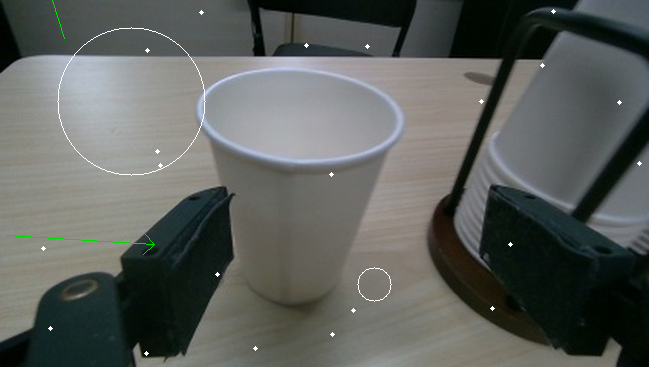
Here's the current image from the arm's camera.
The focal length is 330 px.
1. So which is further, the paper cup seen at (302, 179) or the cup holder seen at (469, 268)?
the cup holder
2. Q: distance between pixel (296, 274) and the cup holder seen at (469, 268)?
roughly 0.093 m
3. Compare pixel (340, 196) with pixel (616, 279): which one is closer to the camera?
pixel (616, 279)
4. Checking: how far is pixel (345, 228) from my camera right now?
roughly 0.130 m
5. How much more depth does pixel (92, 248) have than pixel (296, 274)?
roughly 0.032 m
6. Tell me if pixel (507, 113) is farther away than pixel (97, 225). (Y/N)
Y
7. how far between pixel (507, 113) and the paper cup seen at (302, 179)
roughly 0.353 m
